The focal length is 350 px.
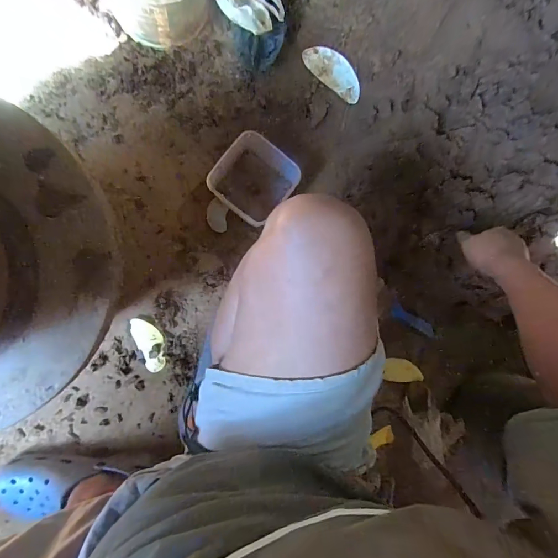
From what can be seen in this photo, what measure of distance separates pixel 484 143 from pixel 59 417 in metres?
0.941

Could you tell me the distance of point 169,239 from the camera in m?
0.677

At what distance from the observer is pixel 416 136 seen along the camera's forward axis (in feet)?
2.296

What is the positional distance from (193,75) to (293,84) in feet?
0.637

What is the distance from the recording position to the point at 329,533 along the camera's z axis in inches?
9.27

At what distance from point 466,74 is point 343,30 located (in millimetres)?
262

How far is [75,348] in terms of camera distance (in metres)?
0.403

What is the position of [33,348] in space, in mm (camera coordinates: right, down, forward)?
(-277, 79, 396)

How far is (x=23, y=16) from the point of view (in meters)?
0.605

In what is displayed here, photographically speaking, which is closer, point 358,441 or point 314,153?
point 358,441

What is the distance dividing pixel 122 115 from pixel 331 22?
45.2 centimetres

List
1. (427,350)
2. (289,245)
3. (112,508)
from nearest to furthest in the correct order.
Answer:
1. (289,245)
2. (112,508)
3. (427,350)

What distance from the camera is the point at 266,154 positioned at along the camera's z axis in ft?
2.080

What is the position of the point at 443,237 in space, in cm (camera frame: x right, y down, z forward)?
(32.1, -8.0, 68.3)

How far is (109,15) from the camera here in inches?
24.59

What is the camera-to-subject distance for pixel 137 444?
68.4cm

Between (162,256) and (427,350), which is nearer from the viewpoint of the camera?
(162,256)

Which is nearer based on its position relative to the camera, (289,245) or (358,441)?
(289,245)

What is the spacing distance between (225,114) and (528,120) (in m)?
0.560

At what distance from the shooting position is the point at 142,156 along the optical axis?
665mm

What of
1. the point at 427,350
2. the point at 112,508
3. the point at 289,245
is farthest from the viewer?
the point at 427,350

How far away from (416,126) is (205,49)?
0.440 m

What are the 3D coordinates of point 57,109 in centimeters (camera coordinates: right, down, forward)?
(-39.5, -30.3, 62.5)
